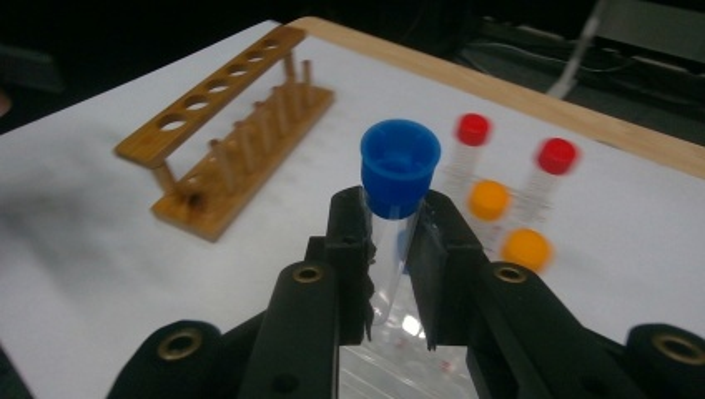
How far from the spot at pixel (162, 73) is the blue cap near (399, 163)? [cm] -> 54.5 centimeters
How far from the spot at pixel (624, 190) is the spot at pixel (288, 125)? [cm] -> 34.9 centimeters
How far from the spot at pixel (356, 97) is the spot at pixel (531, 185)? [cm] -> 29.1 centimeters
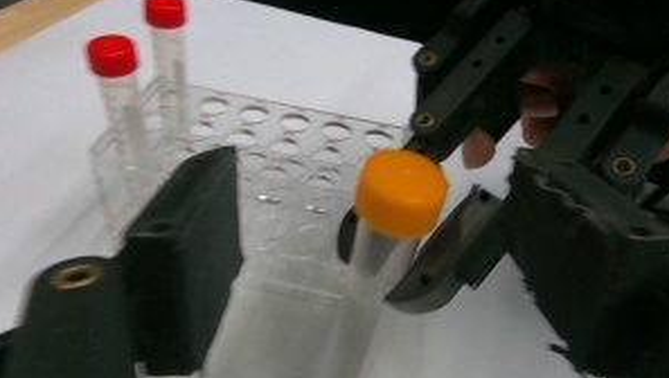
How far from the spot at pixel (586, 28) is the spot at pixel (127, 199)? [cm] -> 22.4 centimeters
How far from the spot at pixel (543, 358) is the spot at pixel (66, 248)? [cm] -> 27.1 centimeters
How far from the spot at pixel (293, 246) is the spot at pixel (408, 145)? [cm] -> 12.3 centimeters
